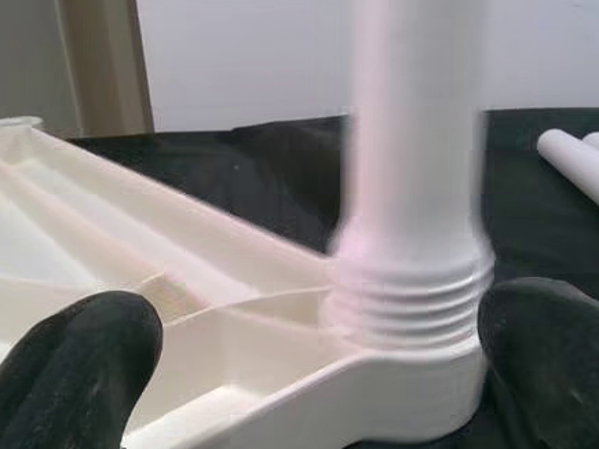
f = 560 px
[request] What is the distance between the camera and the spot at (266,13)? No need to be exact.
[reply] In this image, the depth of the spot at (266,13) is roughly 20 inches.
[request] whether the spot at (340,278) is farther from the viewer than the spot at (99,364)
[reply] yes
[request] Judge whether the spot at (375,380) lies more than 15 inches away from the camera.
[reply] no
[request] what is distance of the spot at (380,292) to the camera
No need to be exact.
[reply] The distance from the camera to the spot at (380,292) is 6 inches.
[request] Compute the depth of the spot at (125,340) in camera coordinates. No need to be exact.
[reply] In camera coordinates, the spot at (125,340) has a depth of 3 inches.
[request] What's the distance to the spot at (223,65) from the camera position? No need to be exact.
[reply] Along the camera's viewing axis, the spot at (223,65) is 21 inches out.
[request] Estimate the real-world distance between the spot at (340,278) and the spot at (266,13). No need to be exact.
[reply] The spot at (340,278) and the spot at (266,13) sit about 16 inches from each other.
